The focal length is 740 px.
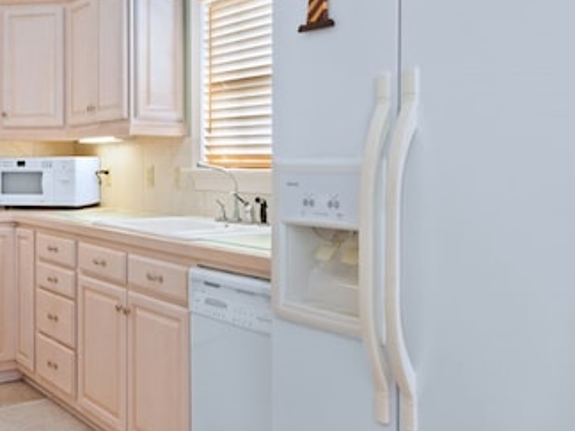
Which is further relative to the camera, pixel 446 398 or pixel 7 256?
pixel 7 256

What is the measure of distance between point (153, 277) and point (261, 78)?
3.63 feet

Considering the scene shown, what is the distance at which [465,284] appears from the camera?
1416 mm

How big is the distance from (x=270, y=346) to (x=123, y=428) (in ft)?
3.55

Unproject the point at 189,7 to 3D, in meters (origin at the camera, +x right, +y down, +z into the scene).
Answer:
(-0.50, -1.06, 3.68)

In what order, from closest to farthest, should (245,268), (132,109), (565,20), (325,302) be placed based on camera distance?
(565,20), (325,302), (245,268), (132,109)

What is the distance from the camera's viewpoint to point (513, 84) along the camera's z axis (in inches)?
52.3

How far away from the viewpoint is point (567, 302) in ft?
4.18

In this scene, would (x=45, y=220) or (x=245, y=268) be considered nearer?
(x=245, y=268)

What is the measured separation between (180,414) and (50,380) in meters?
1.29

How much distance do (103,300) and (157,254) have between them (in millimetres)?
506

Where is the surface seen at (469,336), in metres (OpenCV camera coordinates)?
(0.33, 0.22, 1.42)

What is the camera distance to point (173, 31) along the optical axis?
3678mm

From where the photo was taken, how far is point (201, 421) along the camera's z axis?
2441 mm

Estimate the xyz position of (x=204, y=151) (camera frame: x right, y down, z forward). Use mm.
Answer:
(-414, -319, 3649)

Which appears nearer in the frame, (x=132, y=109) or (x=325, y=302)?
(x=325, y=302)

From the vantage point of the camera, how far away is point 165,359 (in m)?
2.61

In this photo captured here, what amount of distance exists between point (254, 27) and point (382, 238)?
6.61 ft

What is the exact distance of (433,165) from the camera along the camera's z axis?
1451 millimetres

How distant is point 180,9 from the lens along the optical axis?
3.68 meters

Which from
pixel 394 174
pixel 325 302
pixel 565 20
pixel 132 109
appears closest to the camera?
pixel 565 20

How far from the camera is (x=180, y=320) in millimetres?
2523

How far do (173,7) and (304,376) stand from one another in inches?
95.5
